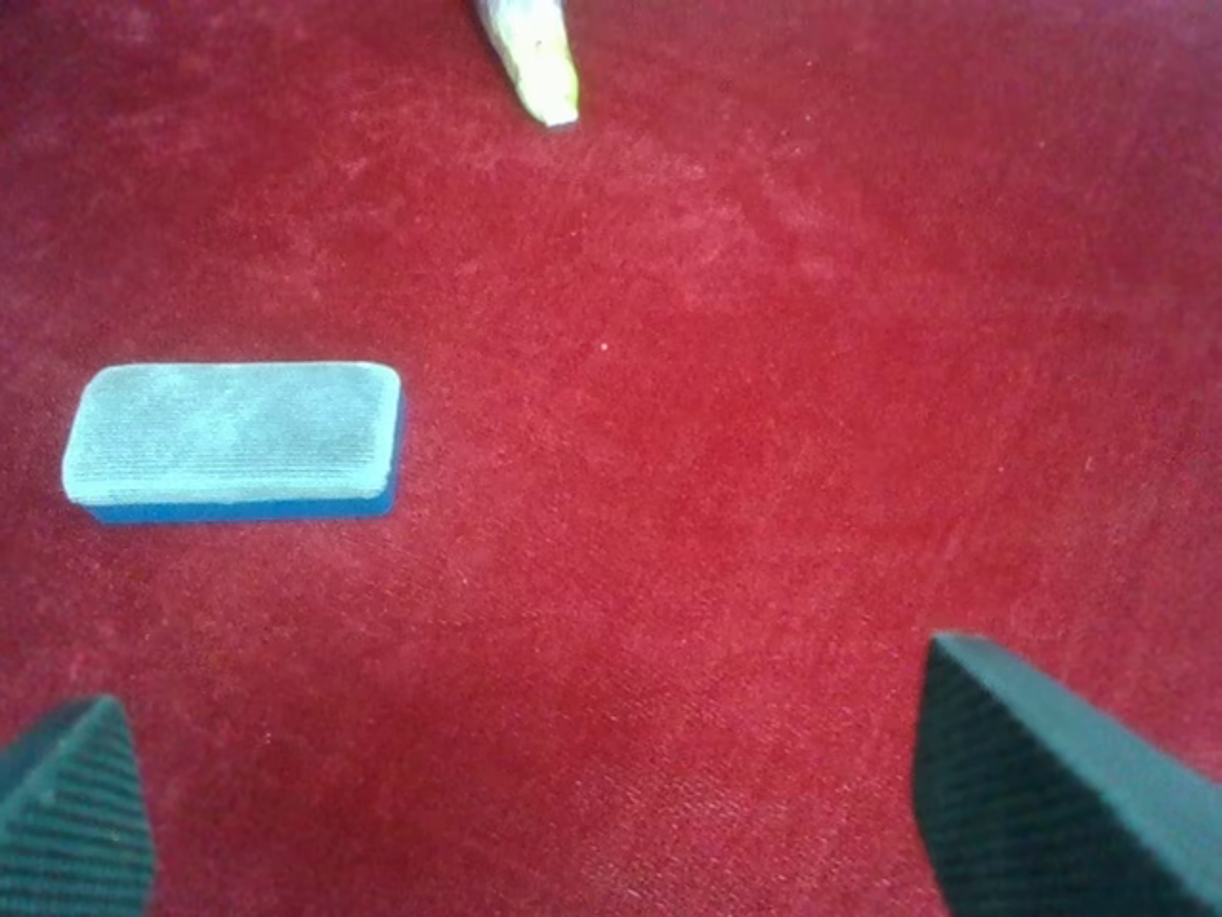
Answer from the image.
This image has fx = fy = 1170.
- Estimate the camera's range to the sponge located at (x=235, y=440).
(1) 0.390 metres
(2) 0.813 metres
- 1
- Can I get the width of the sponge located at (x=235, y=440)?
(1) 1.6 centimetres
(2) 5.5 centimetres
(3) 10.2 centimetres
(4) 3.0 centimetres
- 2
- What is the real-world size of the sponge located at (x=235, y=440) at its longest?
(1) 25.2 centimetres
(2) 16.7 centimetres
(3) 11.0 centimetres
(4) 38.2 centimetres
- 3
